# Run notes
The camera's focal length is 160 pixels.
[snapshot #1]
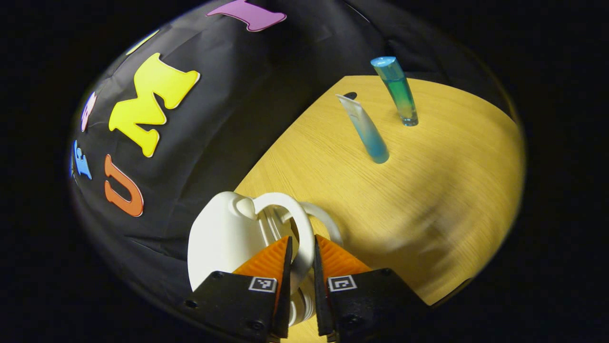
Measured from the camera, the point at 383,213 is 178 mm away.
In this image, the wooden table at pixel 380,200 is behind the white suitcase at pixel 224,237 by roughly 64 mm.
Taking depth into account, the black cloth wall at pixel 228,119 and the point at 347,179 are 411 mm apart.
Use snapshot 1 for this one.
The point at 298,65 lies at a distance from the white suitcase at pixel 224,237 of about 577 mm.
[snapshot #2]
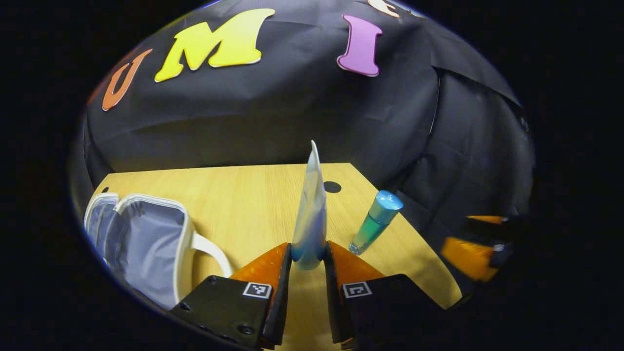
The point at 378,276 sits 75 mm from the camera.
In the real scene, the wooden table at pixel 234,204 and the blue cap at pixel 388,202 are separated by 304 mm, point to point.
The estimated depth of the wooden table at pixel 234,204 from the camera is 315 mm.
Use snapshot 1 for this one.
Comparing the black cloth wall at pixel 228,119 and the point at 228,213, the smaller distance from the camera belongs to the point at 228,213.
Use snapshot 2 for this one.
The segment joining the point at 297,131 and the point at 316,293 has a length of 450 mm.
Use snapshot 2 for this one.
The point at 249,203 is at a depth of 328 mm.
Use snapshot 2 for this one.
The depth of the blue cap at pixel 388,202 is 168 mm.
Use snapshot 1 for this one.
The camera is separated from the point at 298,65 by 404 mm.
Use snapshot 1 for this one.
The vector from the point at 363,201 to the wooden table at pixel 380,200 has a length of 26 mm.
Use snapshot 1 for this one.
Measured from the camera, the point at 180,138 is 359 mm away.
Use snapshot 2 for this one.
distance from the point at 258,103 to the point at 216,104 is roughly 117 mm
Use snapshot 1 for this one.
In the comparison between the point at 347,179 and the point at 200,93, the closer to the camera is the point at 347,179.
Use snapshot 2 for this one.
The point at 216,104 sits 313 mm from the camera.
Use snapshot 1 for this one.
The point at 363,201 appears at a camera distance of 205 mm.
